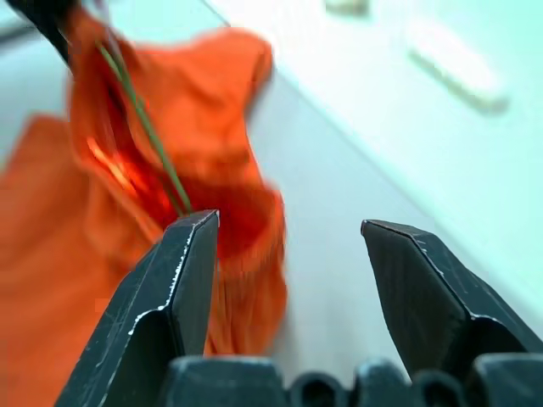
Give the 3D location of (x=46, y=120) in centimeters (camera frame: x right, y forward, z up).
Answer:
(-20.6, 30.8, 7.2)

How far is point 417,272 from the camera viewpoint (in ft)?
0.233

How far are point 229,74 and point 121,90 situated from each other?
0.446 ft

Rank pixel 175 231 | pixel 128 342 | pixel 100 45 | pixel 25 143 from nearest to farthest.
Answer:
pixel 128 342, pixel 175 231, pixel 100 45, pixel 25 143

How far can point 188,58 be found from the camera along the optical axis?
1.069ft

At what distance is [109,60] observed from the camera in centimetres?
21.3

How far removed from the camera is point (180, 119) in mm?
271

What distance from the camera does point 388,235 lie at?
0.087 m

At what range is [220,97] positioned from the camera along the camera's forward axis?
308mm

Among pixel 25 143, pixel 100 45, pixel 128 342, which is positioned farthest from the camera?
pixel 25 143

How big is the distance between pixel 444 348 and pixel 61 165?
31.9 centimetres

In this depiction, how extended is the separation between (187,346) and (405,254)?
0.168 ft

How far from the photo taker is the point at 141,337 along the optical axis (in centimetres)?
5.6

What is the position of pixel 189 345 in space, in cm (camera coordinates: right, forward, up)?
(-1.6, 6.6, -2.9)

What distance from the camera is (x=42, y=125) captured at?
30.6 cm

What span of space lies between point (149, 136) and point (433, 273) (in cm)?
19.3

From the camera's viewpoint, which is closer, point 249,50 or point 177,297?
point 177,297

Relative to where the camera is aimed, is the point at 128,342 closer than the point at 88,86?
Yes

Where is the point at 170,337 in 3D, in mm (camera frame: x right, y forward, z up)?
(-18, 60, -25)

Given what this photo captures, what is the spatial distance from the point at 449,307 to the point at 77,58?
236mm

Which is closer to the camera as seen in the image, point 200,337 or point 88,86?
point 200,337

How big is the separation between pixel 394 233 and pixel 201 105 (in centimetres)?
25.1

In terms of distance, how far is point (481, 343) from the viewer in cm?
6.0
